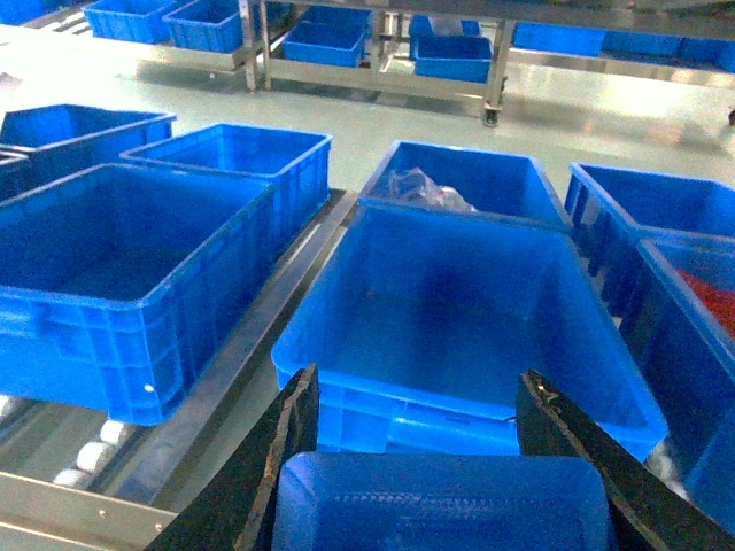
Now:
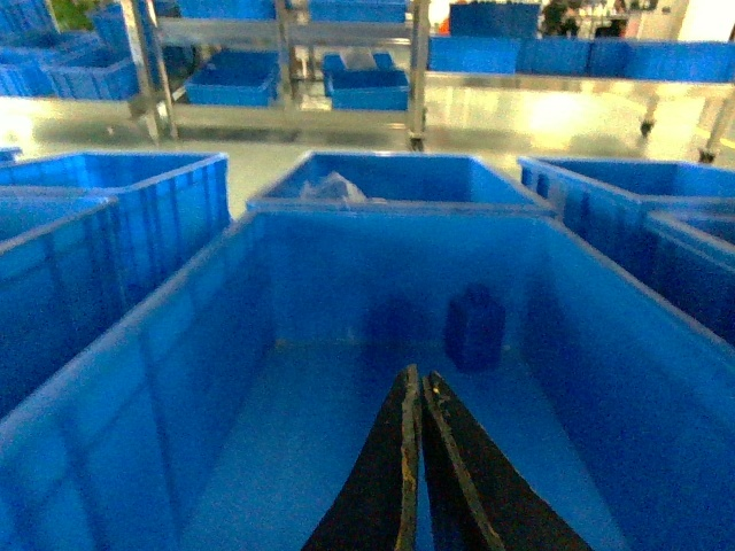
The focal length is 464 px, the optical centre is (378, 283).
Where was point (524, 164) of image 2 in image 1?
[573, 172]
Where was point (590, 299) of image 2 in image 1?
[574, 296]
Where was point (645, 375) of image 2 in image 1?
[587, 345]
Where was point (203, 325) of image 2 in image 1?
[342, 283]
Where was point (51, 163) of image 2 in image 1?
[201, 133]
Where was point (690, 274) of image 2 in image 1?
[654, 288]
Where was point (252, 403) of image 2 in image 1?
[352, 330]
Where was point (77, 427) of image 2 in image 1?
[309, 327]
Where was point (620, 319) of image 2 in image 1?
[584, 312]
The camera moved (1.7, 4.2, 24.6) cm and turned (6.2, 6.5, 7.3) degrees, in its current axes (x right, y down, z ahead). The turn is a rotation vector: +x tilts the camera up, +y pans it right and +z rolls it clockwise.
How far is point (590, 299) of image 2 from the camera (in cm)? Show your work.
Match in image 1: (574, 296)
Lens distortion: small
Corrected for the turn = (574, 296) rotated by (-6.2, -6.5, -7.3) degrees = (519, 324)
Shift in x = 519 − 590 = -71 px
Pixels from centre = 519 − 378 = 141 px
Depth = (focal length × move right − pixels from centre × move ahead) / shift = (464 × 1.7 − 141 × 24.6) / (-71) = (788.8 − 3468.6) / (-71) = -2679.8 / (-71) = 37.7 cm
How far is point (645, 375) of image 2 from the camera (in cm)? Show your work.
Match in image 1: (587, 345)
Lens distortion: small
Corrected for the turn = (587, 345) rotated by (-6.2, -6.5, -7.3) degrees = (539, 370)
Shift in x = 539 − 645 = -106 px
Pixels from centre = 539 − 378 = 161 px
Depth = (focal length × move right − pixels from centre × move ahead) / shift = (464 × 1.7 − 161 × 24.6) / (-106) = (788.8 − 3960.6) / (-106) = -3171.8 / (-106) = 29.9 cm
